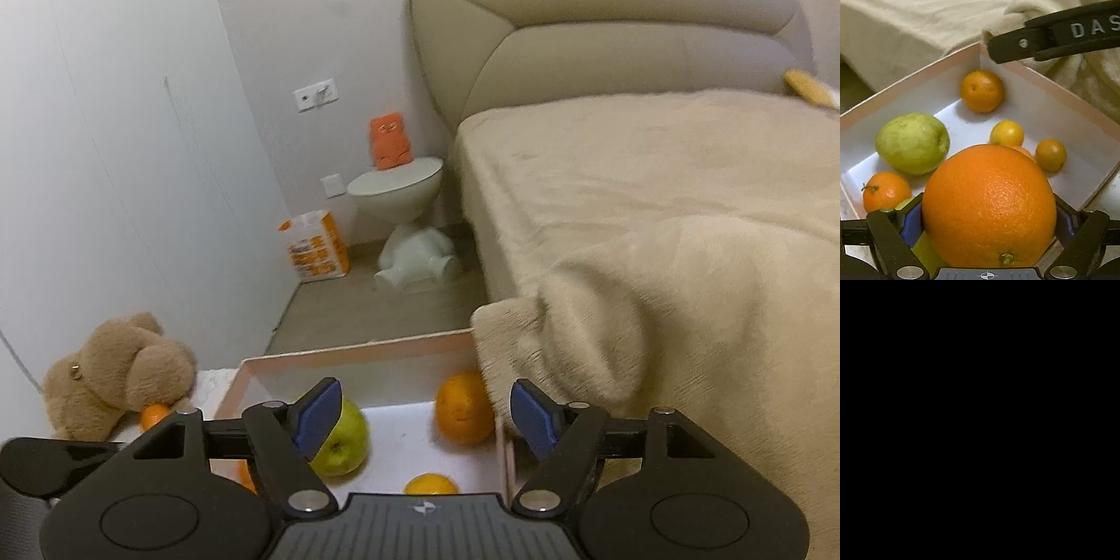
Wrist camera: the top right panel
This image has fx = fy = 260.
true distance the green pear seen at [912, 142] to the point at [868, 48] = 24.0 in
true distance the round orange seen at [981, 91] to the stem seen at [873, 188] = 5.7 in
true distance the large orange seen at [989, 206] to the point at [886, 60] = 24.7 in
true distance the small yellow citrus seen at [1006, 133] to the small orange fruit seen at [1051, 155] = 1.8 in
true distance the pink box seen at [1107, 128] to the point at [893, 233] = 7.3 in
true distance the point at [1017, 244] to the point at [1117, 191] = 7.1 in
